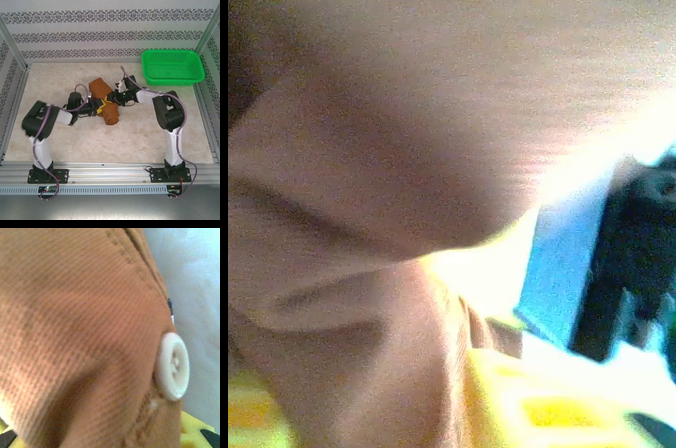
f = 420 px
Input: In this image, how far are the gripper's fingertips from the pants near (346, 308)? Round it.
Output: 3 cm
